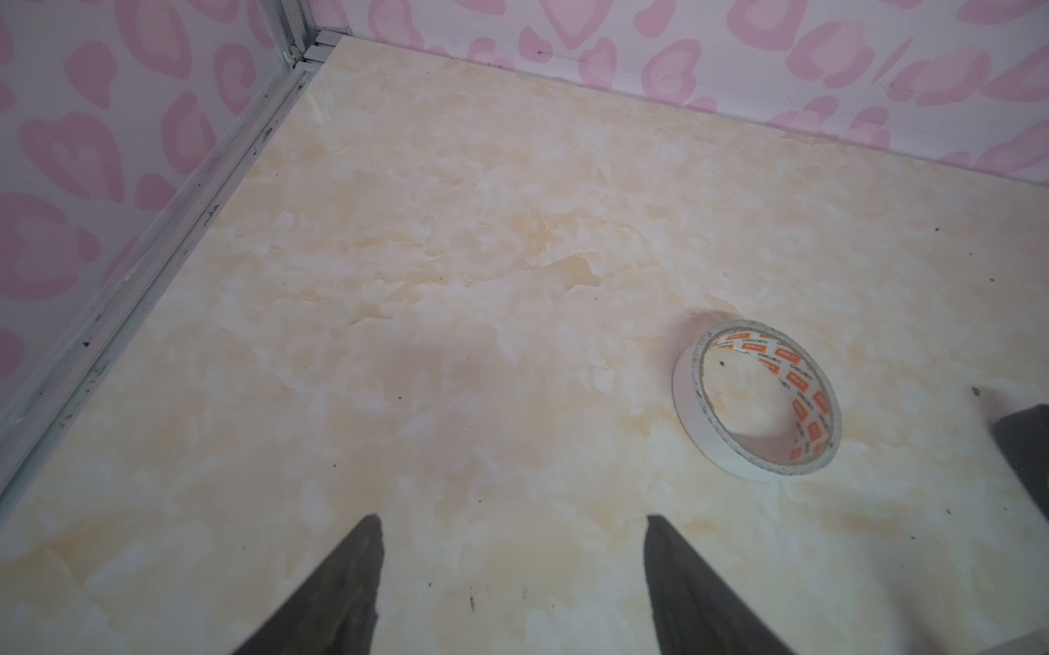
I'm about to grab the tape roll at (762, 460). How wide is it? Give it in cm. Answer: 9.3
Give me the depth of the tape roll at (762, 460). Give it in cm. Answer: 20.1
